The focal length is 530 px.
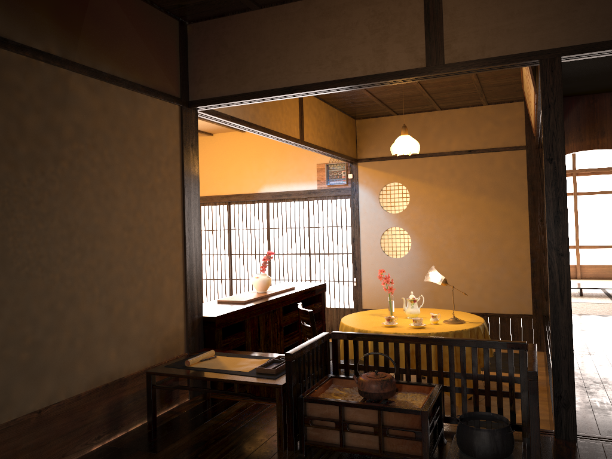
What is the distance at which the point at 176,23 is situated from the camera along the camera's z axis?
363 centimetres

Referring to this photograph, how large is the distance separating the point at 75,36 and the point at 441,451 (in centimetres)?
287

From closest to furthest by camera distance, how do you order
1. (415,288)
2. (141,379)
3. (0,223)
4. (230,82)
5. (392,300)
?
(0,223), (141,379), (230,82), (392,300), (415,288)

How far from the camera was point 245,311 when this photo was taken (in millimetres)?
4128

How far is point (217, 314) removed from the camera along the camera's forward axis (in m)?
3.85

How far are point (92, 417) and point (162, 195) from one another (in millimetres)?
1366

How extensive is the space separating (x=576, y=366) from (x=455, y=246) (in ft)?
9.05

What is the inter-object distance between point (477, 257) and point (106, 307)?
195 inches

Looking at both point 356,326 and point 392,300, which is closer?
point 356,326

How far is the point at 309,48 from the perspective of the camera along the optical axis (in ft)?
11.0

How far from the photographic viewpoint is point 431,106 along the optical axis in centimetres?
666

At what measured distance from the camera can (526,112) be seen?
254 inches

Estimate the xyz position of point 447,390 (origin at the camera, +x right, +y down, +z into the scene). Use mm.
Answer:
(796, 989, 2969)

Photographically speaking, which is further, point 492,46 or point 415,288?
point 415,288

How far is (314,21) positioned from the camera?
132 inches

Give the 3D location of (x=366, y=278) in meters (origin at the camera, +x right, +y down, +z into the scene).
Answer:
(0.82, 0.88, 7.22)

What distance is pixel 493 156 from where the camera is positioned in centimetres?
659

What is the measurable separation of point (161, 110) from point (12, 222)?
1310 millimetres

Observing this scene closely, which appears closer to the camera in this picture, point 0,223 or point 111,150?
point 0,223

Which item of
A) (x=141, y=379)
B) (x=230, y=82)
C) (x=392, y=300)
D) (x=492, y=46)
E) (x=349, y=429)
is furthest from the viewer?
(x=392, y=300)

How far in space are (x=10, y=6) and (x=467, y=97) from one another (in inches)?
196

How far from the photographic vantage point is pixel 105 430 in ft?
9.49

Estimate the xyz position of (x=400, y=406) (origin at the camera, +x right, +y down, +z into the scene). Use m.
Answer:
(0.46, 0.94, 2.60)
